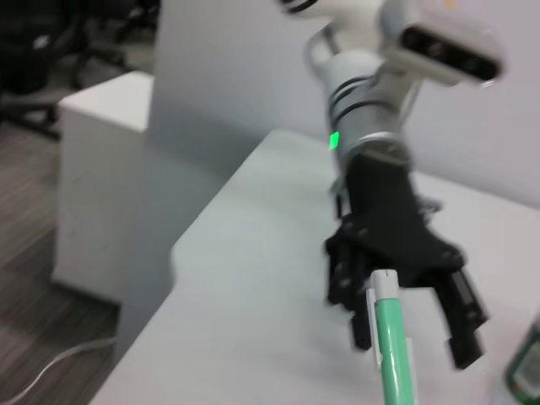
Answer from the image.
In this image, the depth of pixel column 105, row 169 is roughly 129.0 centimeters.
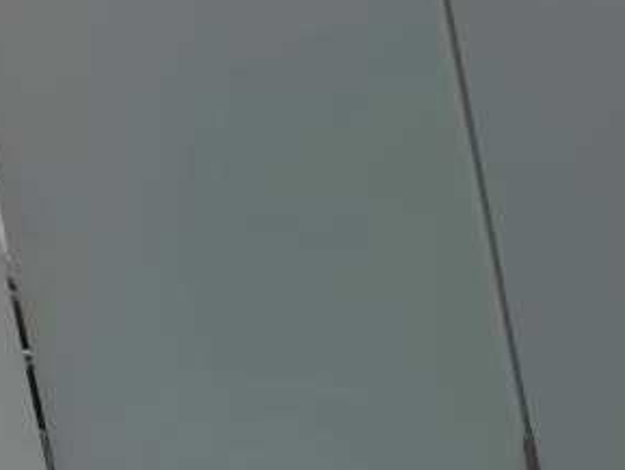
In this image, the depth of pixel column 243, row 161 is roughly 60.9 centimeters.
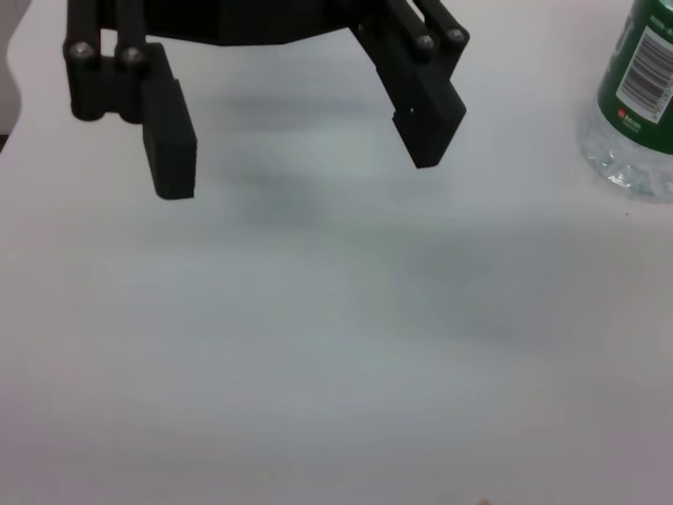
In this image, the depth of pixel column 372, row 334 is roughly 23.5 centimeters.
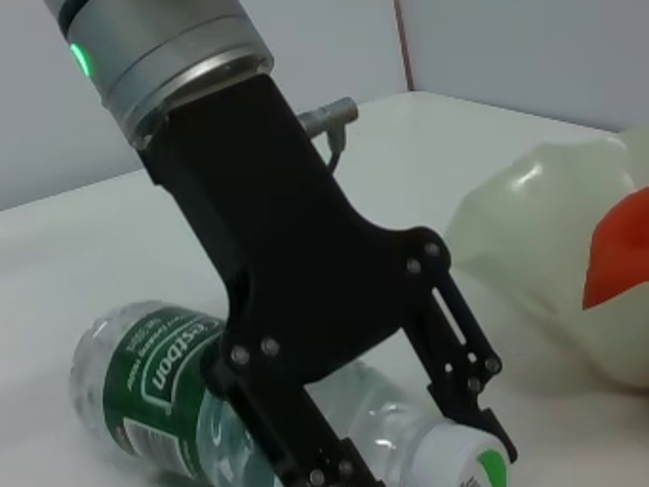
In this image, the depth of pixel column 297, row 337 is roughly 32.6 centimeters.
